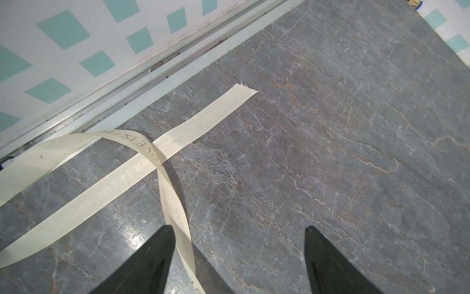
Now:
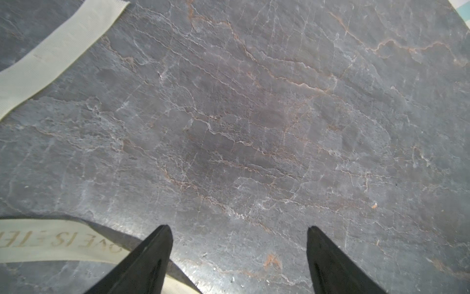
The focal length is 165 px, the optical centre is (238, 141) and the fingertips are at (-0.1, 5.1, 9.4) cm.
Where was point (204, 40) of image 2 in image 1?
[298, 119]
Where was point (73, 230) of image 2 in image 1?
[197, 238]
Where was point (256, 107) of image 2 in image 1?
[331, 175]
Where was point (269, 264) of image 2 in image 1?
out of view
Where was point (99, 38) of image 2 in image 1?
[234, 110]
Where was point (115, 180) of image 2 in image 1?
[228, 208]
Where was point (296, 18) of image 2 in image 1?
[367, 111]
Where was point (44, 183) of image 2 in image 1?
[187, 200]
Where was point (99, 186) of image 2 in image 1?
[218, 211]
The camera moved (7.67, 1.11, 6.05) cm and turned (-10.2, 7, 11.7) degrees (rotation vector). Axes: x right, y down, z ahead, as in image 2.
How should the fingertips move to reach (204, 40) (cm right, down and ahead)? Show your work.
In image 1: (298, 119)
Lens distortion: small
Corrected for the turn = (298, 119) rotated by (10.2, -7, -11.7) degrees = (270, 80)
Shift in x = 270 - 204 = 66 px
Pixels from centre = 270 - 238 = 32 px
Depth = (focal length * move right - pixels from centre * move ahead) / shift = (165 * 7.67 - 32 * 6.05) / 66 = (1265.55 - 193.6) / 66 = 1071.95 / 66 = 16.2 cm
Right of the camera ≈ -3.4 cm
Down from the camera ≈ -9.4 cm
Offset = (right, down, depth) - fingertips = (-3.4, -9.4, 16.2) - (-0.1, 5.1, 9.4) = (-3.3, -14.5, 6.8) cm
Between the fingers? no
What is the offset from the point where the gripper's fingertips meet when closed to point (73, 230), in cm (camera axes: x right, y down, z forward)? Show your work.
In image 1: (197, 238)
Lens distortion: small
Corrected for the turn = (197, 238) rotated by (10.2, -7, -11.7) degrees = (196, 212)
Shift in x = 196 - 73 = 123 px
Pixels from centre = 196 - 238 = -42 px
Depth = (focal length * move right - pixels from centre * move ahead) / shift = (165 * 7.67 - (-42) * 6.05) / 123 = (1265.55 - (-254.1)) / 123 = 1519.65 / 123 = 12.4 cm
Right of the camera ≈ -12.4 cm
Down from the camera ≈ 6.2 cm
Offset = (right, down, depth) - fingertips = (-12.4, 6.2, 12.4) - (-0.1, 5.1, 9.4) = (-12.3, 1.1, 3.0) cm
Between the fingers? no
